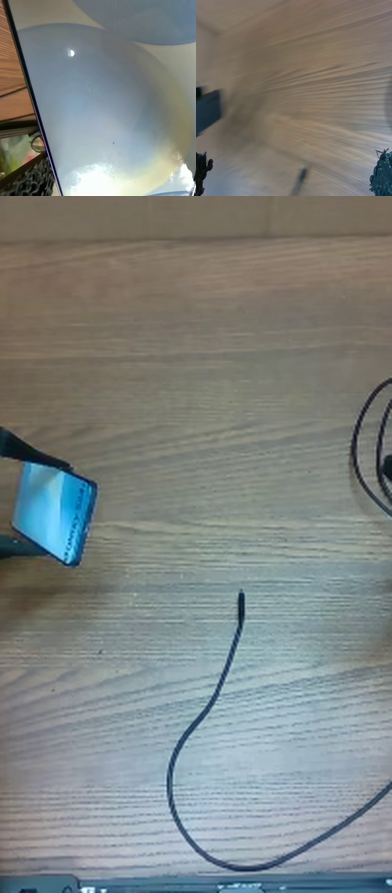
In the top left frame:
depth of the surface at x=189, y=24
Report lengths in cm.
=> 5.6 centimeters or so.
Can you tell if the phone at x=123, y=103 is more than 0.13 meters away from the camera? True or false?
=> False
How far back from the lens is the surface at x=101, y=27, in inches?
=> The depth is 2.4 inches.
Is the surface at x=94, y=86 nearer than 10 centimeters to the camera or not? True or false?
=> True
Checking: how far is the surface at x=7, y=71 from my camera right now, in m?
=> Looks like 0.261 meters.
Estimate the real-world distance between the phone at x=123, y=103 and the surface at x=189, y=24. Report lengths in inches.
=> It comes to 1.5 inches.
